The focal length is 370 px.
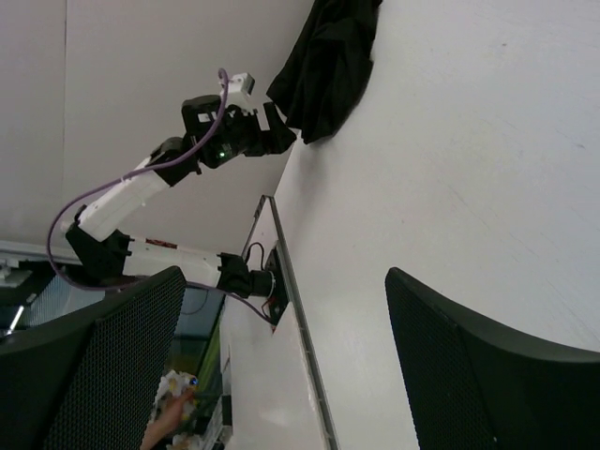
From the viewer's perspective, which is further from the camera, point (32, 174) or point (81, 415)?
point (32, 174)

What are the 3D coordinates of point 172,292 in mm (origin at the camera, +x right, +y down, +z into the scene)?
(-46, 22, 131)

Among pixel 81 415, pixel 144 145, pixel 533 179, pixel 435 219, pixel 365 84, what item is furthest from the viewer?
pixel 144 145

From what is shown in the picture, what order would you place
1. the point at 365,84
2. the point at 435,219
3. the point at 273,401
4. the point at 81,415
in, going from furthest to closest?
1. the point at 273,401
2. the point at 365,84
3. the point at 435,219
4. the point at 81,415

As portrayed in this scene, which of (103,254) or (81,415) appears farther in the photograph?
(103,254)

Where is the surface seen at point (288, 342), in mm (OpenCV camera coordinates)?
(-25, 234, 767)

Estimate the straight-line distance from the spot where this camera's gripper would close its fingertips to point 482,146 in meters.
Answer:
0.324

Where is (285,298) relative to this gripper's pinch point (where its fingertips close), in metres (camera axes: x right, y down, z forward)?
(-0.026, 0.133, 0.661)

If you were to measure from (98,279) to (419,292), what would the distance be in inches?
30.06

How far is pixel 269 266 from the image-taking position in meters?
0.943

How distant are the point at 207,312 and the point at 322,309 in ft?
12.785

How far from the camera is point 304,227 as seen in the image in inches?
31.68

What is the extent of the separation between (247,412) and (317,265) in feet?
1.638

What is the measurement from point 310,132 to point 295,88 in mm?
121

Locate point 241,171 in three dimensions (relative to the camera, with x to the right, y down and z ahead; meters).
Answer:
(-0.168, -0.170, 1.051)

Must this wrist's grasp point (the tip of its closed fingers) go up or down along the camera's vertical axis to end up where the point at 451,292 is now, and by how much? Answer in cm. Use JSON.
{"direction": "down", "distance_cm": 5.0}

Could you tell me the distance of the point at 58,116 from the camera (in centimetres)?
88.2

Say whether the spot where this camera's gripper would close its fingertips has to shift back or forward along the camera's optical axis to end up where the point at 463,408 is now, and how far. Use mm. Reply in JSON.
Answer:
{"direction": "back", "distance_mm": 71}

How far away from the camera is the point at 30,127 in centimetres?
88.7

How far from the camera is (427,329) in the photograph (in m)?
0.100

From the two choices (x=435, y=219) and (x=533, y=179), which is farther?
(x=435, y=219)

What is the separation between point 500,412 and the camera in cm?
6.5

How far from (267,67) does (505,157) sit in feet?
2.217

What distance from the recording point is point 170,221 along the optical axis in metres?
1.122

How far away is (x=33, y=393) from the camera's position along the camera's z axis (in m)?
0.064

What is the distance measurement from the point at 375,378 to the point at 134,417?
0.434 m

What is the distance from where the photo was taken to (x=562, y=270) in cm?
28.8
